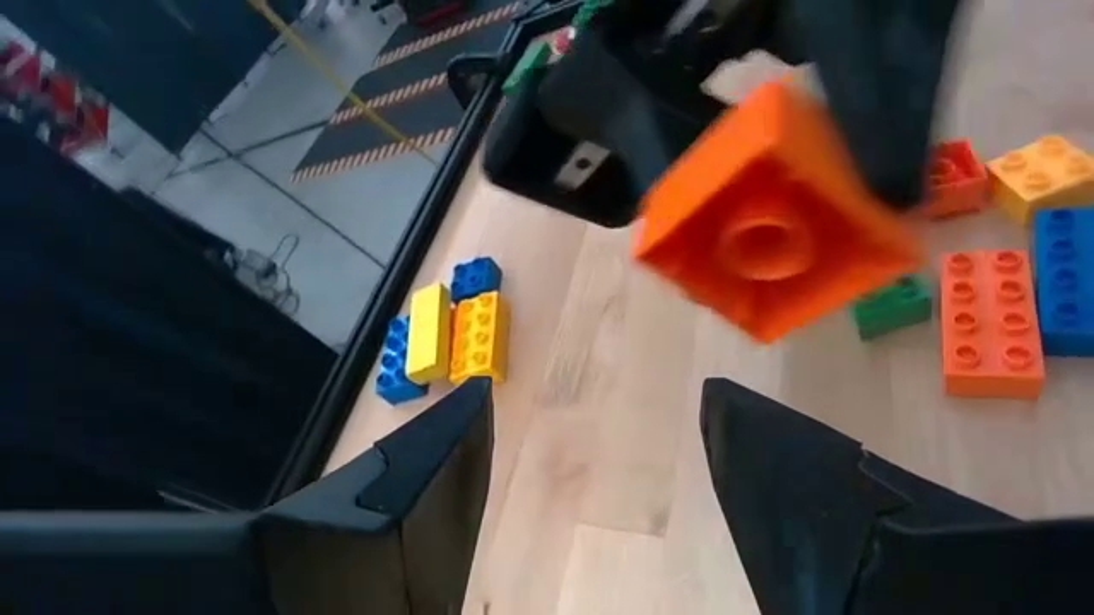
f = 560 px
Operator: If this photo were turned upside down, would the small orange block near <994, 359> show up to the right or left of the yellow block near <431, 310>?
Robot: Left
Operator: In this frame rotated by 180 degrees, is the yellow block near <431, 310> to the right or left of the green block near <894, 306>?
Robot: Right
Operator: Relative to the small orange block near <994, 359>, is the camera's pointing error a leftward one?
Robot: Yes
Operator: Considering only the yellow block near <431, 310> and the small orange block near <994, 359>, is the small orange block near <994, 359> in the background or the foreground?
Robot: The foreground
